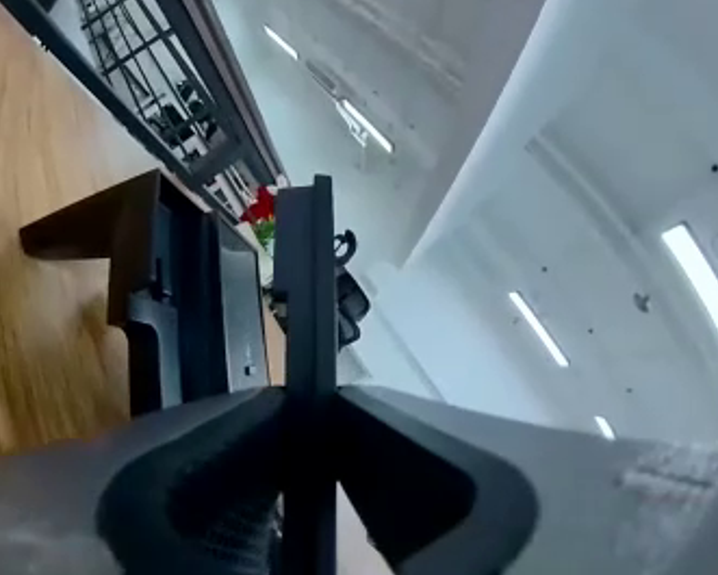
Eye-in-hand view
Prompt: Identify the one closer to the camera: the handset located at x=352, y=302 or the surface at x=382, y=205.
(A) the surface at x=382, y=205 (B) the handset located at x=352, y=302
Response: (B)

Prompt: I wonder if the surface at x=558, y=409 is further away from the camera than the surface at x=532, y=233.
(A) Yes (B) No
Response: (A)

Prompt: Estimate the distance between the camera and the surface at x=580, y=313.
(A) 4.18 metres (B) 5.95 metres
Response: (A)

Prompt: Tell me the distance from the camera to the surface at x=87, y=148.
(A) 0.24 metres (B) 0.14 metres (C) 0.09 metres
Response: (A)

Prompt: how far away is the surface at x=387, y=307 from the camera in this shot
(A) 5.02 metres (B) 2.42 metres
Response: (A)

